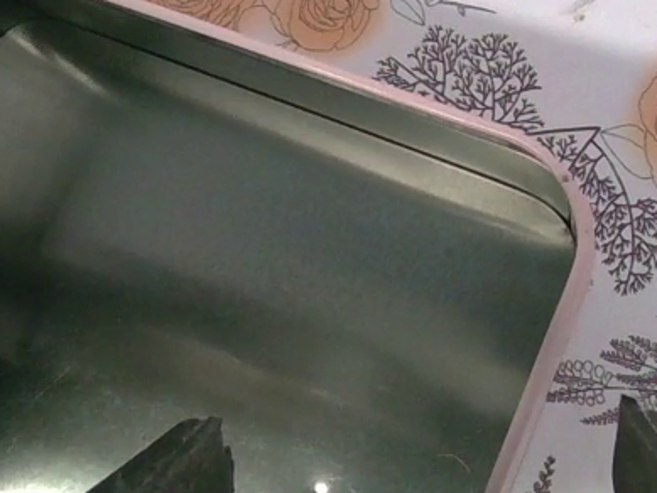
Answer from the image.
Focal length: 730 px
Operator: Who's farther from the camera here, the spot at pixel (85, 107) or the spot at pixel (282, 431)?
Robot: spot at pixel (85, 107)
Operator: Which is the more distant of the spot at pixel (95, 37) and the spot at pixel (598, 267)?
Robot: spot at pixel (95, 37)
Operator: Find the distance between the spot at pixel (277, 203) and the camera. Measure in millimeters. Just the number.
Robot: 185
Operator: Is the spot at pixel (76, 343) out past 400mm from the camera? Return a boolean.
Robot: False
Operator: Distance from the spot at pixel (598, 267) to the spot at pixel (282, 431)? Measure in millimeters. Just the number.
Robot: 84
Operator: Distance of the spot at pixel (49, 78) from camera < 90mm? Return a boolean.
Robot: False
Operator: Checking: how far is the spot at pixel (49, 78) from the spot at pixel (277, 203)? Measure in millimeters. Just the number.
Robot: 78
